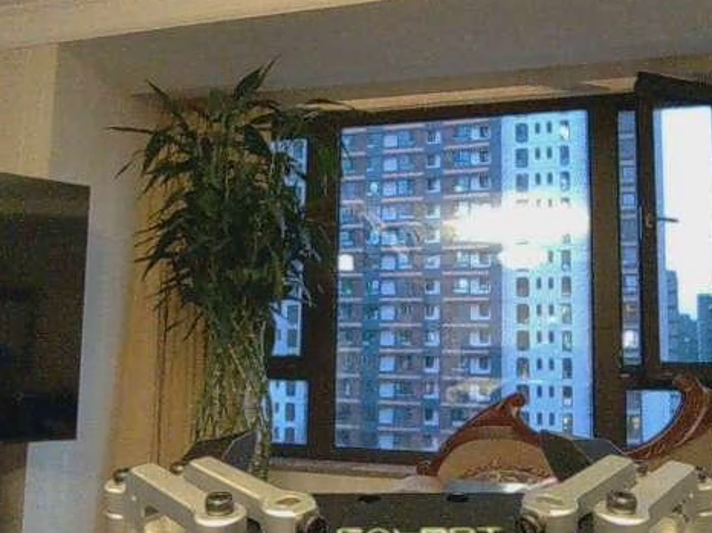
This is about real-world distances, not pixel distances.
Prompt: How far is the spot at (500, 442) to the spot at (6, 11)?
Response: About 6.7 ft.

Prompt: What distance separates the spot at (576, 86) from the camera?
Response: About 8.1 ft.

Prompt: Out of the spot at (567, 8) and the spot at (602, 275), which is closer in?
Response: The spot at (567, 8).

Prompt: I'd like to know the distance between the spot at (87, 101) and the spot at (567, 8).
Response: About 5.3 ft.

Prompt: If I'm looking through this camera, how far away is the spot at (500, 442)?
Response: About 6.2 ft.

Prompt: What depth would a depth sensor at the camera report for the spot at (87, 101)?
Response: About 7.0 ft.

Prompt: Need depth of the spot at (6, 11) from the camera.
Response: About 6.4 ft.

